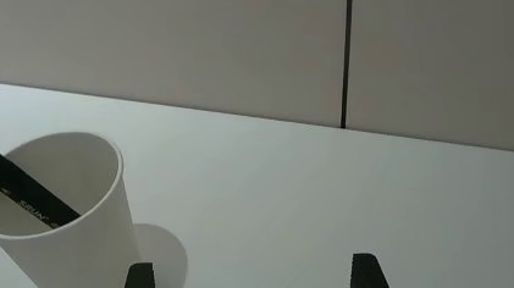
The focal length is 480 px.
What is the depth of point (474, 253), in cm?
36.0
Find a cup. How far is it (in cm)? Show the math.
Position in the image: (77, 260)
Edges: (22, 270), (123, 170)
Span in the image = √((123 − 22)² + (270 − 170)²) = 142 px
Actual span ≈ 8.0 cm
Depth = focal length × actual span / span in the image = 480 × 8.0 / 142 = 27.0 cm
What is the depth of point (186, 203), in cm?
41.6
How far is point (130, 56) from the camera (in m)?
0.49
